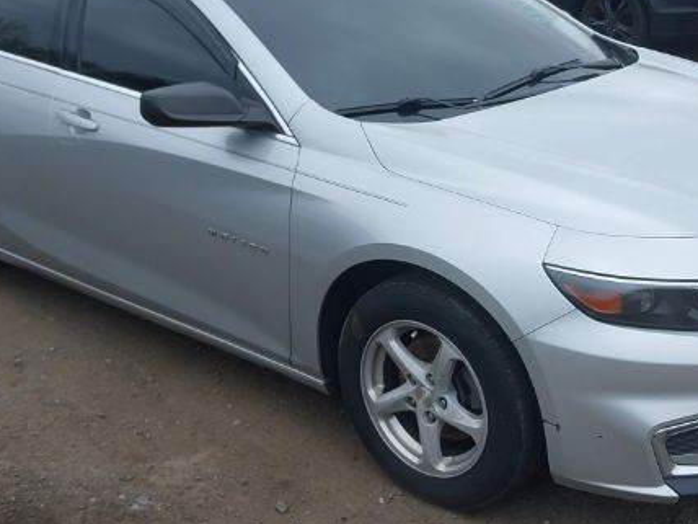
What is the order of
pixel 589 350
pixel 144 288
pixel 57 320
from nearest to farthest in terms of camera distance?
pixel 589 350, pixel 144 288, pixel 57 320

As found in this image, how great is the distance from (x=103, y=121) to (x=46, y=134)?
0.35 meters

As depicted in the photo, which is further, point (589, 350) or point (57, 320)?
point (57, 320)

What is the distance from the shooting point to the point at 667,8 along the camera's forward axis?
853 cm

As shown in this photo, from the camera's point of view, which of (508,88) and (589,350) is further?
(508,88)

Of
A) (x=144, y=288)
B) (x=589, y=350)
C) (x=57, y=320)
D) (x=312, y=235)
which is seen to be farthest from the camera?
(x=57, y=320)

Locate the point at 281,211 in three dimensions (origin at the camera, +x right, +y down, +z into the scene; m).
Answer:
(-0.21, -0.16, 3.40)

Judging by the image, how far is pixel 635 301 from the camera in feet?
8.99

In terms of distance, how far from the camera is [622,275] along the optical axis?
8.99 ft

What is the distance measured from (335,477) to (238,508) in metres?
0.33

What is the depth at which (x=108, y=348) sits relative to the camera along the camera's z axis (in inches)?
176

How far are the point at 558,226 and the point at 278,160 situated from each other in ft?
3.29

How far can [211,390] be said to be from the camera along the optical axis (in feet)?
13.4

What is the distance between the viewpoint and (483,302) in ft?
9.49

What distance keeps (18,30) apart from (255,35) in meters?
1.38

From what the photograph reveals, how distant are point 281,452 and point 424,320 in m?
0.88

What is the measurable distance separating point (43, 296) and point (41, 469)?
5.00ft

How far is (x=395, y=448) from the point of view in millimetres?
3343

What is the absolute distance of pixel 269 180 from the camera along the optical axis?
3430mm

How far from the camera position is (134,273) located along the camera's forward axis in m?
4.03

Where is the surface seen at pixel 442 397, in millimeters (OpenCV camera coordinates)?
(276, 396, 3140)

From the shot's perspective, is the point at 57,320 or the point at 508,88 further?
the point at 57,320

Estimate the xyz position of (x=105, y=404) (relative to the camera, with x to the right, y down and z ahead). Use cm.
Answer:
(-90, 52, 404)
